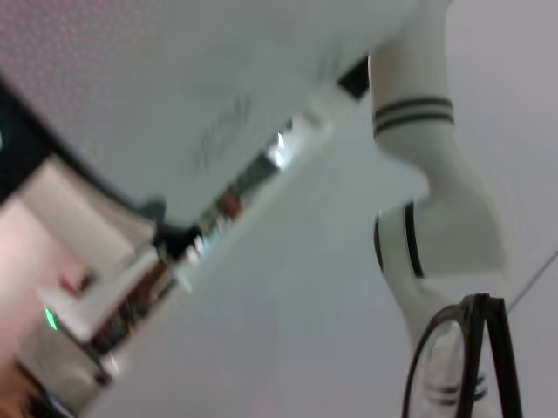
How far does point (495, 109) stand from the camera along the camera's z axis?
0.811 meters

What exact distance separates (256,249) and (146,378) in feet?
0.849

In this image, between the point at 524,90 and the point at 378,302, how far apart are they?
391mm

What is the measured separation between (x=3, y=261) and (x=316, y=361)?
5.359 ft

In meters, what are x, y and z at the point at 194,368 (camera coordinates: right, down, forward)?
(-0.137, 0.241, 0.808)

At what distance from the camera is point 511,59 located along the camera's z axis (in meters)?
0.815

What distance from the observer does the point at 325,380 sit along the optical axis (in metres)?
0.782

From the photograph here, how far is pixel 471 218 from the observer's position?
382 mm

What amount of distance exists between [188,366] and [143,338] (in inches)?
3.40

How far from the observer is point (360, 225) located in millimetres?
815

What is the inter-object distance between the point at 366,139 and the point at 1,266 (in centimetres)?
169.2

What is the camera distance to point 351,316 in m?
0.795

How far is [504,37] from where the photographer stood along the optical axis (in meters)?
0.820

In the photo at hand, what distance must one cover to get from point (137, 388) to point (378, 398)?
365 millimetres

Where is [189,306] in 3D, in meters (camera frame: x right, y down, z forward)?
(-0.149, 0.149, 0.827)

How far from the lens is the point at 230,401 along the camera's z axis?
79.2 cm

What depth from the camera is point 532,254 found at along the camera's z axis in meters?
0.782

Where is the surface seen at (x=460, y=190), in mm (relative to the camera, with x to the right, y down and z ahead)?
(127, -15, 385)
